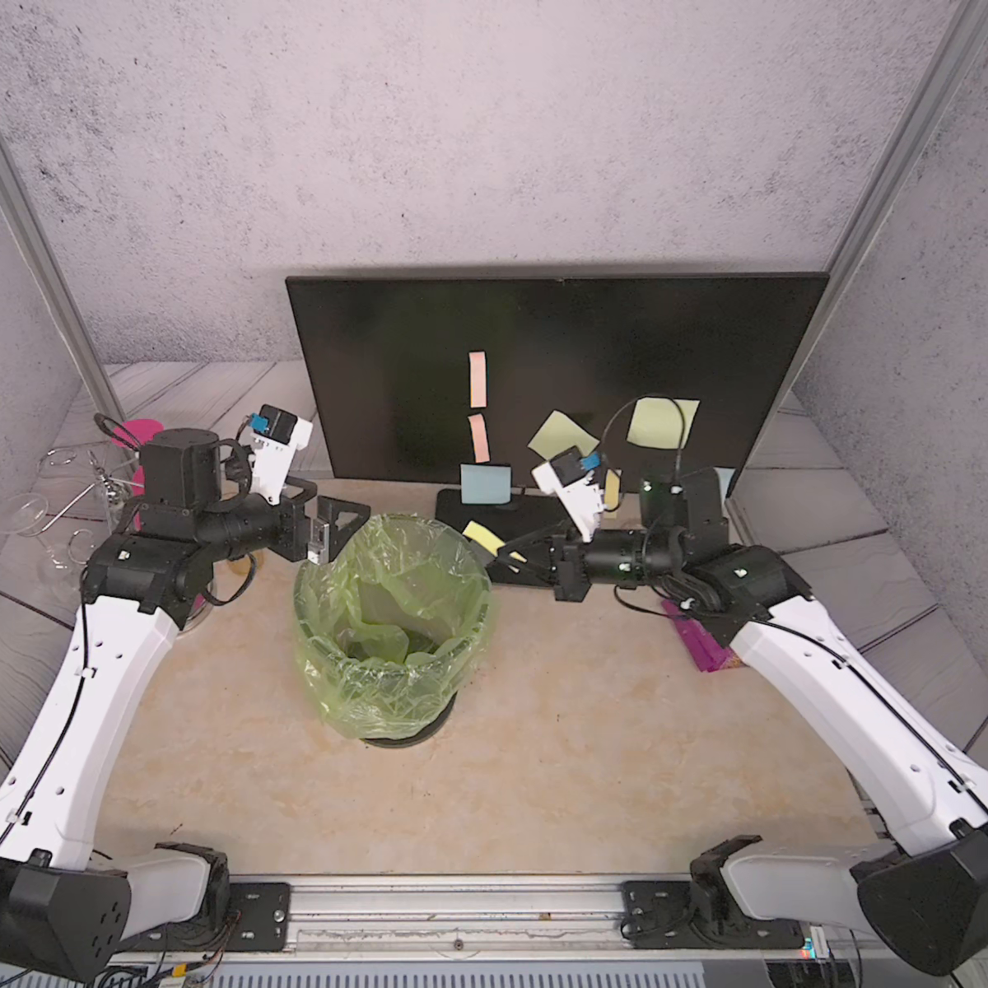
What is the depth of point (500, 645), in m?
0.99
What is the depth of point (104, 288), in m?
0.97
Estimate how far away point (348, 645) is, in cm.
92.3
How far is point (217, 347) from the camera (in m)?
1.06
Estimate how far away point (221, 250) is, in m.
0.94
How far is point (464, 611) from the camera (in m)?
0.79
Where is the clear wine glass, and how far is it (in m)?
(27, 512), 0.803 m
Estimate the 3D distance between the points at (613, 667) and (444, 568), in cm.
36.0
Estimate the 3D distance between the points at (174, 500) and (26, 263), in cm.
63.7
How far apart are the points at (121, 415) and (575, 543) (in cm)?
90.1
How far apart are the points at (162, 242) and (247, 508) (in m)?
0.55
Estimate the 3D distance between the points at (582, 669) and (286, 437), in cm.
61.2
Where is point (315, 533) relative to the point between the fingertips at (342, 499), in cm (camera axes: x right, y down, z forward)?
-1.7, 3.7, -8.7
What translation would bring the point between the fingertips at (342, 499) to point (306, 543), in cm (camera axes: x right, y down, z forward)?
-2.7, 4.7, -8.1
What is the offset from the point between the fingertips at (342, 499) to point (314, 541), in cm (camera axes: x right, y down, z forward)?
-1.9, 4.4, -8.4
